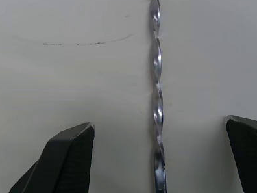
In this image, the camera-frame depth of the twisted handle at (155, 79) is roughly 4 inches.
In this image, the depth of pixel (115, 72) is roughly 4 inches.
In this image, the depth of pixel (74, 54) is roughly 4 inches.
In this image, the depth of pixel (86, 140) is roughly 3 inches.
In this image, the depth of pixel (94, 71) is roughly 4 inches.
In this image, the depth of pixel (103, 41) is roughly 4 inches.
